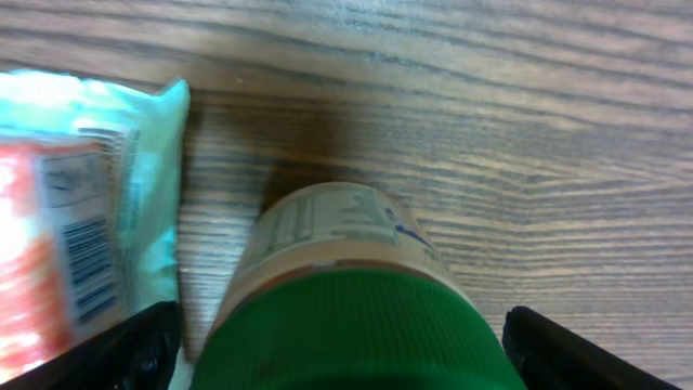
Would a sideways shift to the camera's right take the gripper toward or away from the barcode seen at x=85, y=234?
(1) toward (2) away from
-> 2
As the camera sees it, are both 'the gripper isn't right of the barcode' and 'the barcode isn't left of the gripper' true?
(1) no (2) yes
-> 1
Would the test x > width / 2 evaluate to true for the teal packet seen at x=63, y=104?
(1) no (2) yes
-> 1
If the picture were flipped upside down, would the barcode be above the orange package?
(1) no (2) yes
-> 1
